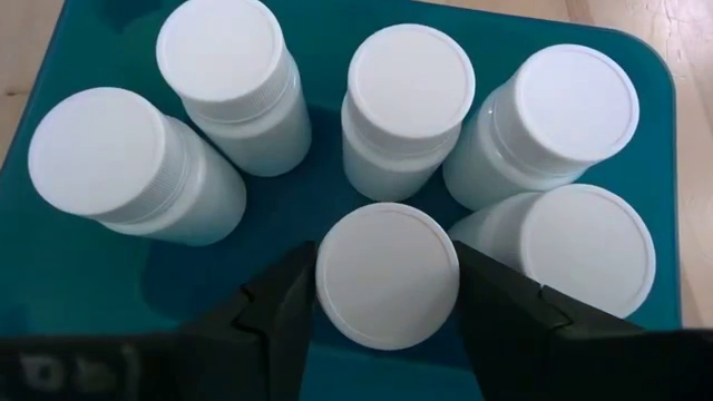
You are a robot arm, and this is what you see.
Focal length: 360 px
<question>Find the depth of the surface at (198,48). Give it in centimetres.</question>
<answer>About 10.0 centimetres.</answer>
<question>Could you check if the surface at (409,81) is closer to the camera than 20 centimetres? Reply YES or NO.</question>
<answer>YES</answer>
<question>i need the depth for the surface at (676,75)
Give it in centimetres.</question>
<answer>About 18.4 centimetres.</answer>
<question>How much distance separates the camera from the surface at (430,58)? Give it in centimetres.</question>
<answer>10.2 centimetres or so.</answer>
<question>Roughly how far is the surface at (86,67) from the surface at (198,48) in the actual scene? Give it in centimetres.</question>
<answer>Around 4.2 centimetres.</answer>
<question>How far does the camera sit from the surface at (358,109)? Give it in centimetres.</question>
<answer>Its depth is about 10.0 centimetres.</answer>
